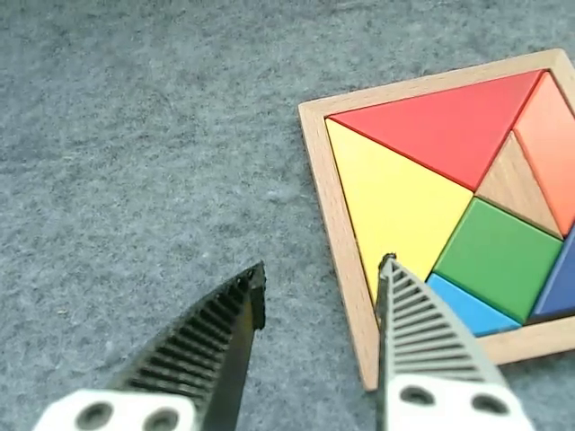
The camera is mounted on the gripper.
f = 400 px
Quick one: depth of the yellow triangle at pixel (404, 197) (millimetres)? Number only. 164
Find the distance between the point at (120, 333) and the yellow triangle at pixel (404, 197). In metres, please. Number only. 0.128
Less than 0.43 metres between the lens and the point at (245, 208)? yes
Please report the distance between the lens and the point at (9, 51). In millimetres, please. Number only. 233
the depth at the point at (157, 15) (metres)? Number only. 0.230
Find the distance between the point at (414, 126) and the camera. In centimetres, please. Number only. 17.5
